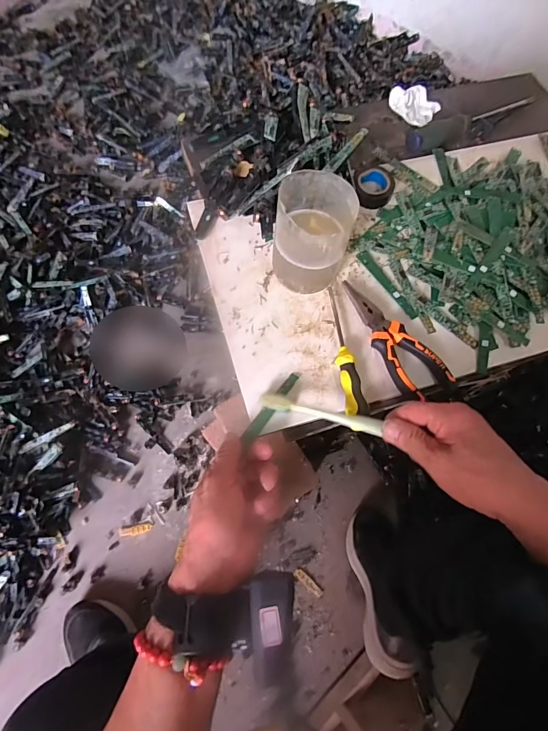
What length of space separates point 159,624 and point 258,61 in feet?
4.486

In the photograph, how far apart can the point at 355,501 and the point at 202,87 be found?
1.174 m

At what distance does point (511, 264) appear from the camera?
44.7 cm

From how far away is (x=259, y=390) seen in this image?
1.280 feet

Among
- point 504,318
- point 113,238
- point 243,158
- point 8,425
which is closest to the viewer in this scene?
point 504,318

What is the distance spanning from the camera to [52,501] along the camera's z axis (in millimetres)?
683

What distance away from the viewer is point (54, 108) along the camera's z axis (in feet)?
3.441

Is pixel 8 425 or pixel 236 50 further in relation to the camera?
pixel 236 50

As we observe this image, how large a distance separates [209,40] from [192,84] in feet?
0.476

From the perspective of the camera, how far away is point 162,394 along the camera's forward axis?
2.697ft

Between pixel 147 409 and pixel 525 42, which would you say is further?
pixel 525 42

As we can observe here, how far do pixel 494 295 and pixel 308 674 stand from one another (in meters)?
0.660

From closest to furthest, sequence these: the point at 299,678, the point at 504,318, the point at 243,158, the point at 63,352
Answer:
the point at 504,318 → the point at 243,158 → the point at 299,678 → the point at 63,352

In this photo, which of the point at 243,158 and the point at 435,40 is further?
the point at 435,40

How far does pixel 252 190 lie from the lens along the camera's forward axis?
44.5 centimetres

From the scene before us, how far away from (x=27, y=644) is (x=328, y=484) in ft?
1.904

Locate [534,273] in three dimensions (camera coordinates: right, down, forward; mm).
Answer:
(290, -103, 438)

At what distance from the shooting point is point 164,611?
275 mm

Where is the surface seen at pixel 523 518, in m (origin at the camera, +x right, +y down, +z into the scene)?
(0.174, 0.106, 0.274)

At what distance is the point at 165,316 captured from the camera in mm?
871

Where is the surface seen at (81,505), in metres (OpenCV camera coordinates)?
(-0.359, 0.260, 0.733)

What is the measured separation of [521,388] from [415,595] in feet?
1.497

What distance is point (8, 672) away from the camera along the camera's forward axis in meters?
0.639
